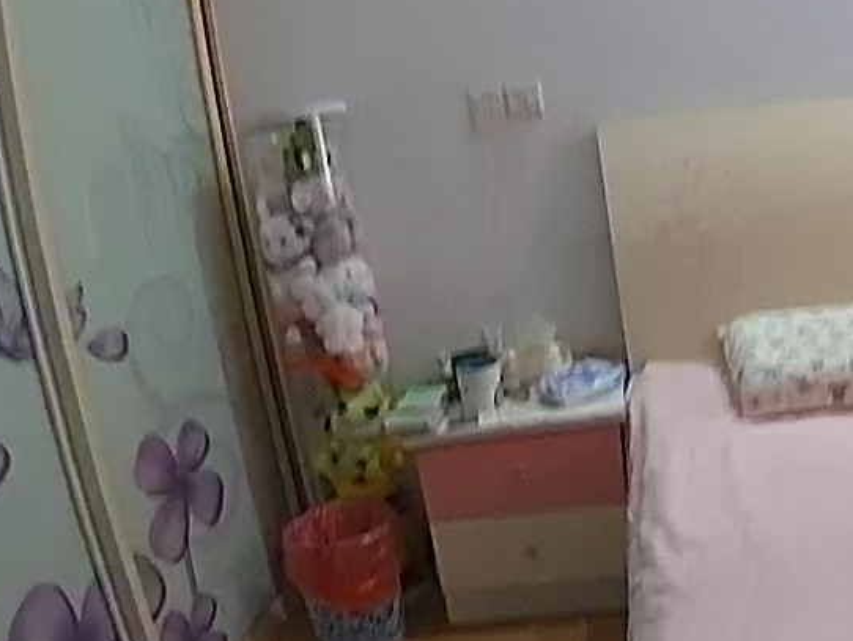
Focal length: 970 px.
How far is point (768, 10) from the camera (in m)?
1.990
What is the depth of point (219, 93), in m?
2.188
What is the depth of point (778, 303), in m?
2.109
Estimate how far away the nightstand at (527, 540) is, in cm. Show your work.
Physical size ≈ 46.6 cm
Endpoints: (517, 402), (533, 616)
Size in the image = √((533 − 517)² + (616 − 402)²) = 215 px
Depth = focal length × physical size / size in the image = 970 × 46.6 / 215 = 210.2 cm
